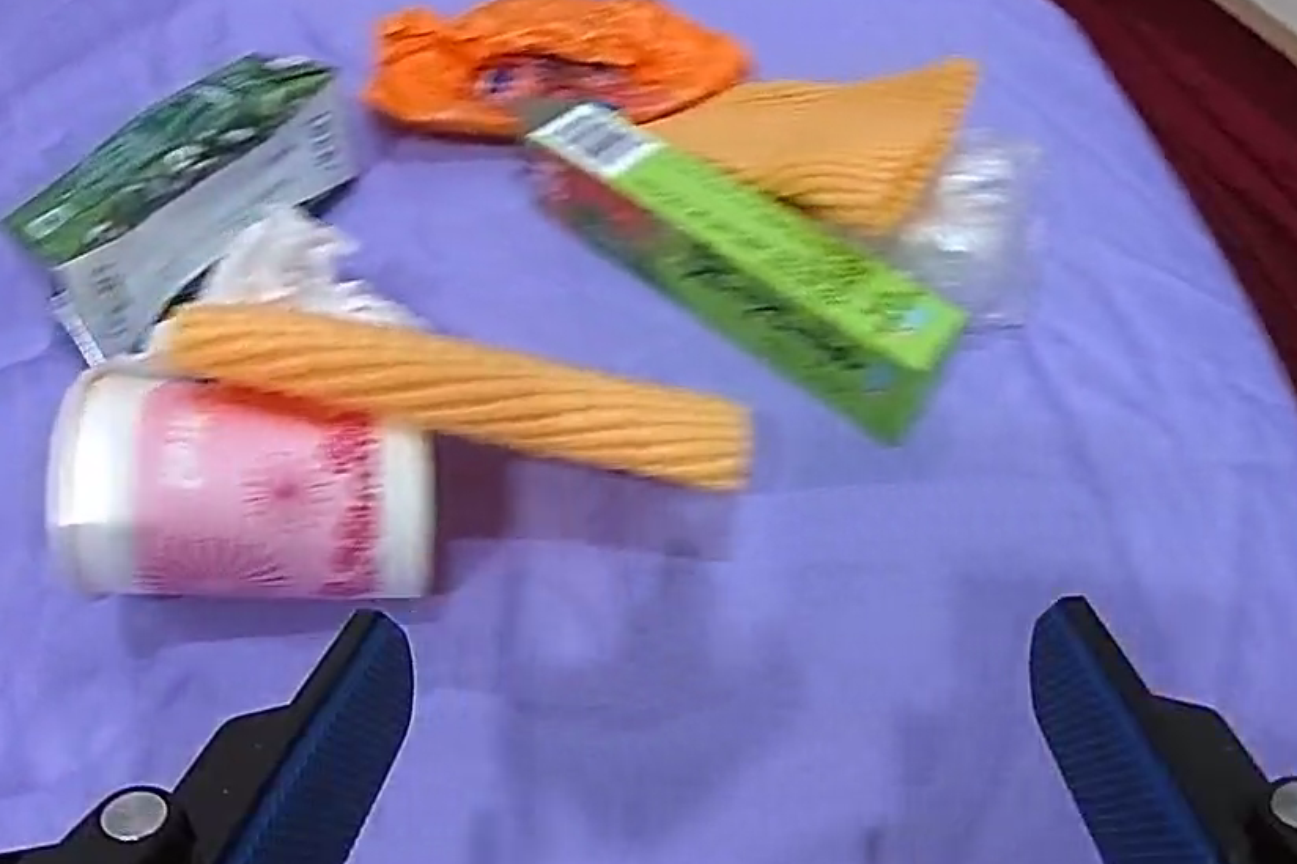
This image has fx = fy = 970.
The physical width of the green box at x=768, y=276 comes out to 4.3 cm.
From the camera's viewpoint, the farther of the white container at x=200, y=490 and the green box at x=768, y=276 is the green box.
Taking depth into account, the white container at x=200, y=490 and the green box at x=768, y=276 are 16.3 cm apart.
